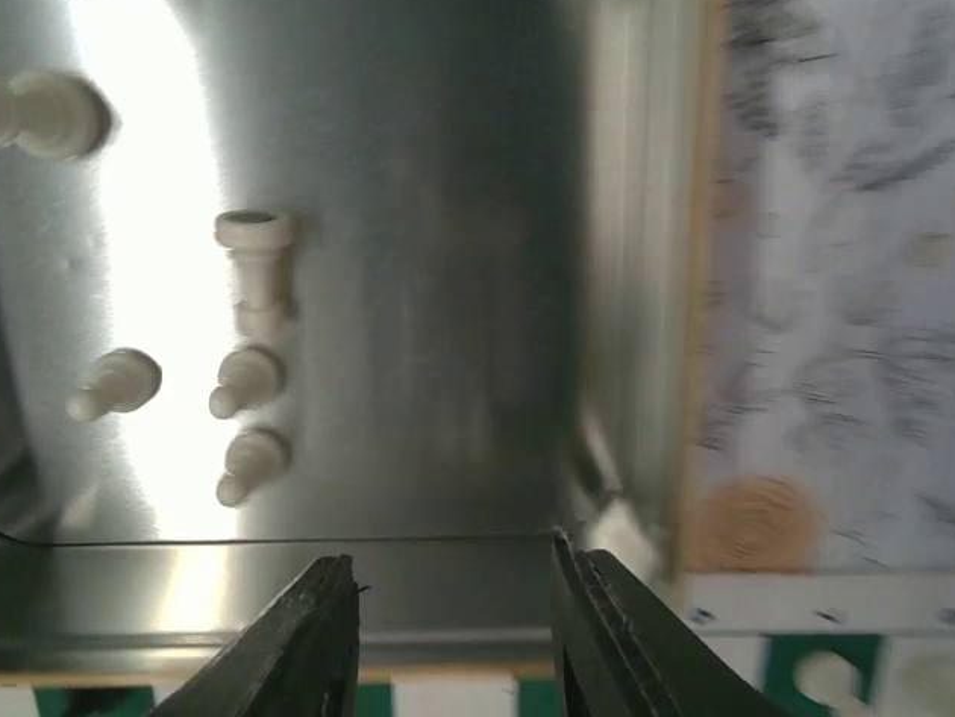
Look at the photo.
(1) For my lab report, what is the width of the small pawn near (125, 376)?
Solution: 1.5 cm.
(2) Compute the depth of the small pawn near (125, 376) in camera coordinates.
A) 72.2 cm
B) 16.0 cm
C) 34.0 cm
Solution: B)
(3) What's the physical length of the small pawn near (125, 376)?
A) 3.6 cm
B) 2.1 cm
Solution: B)
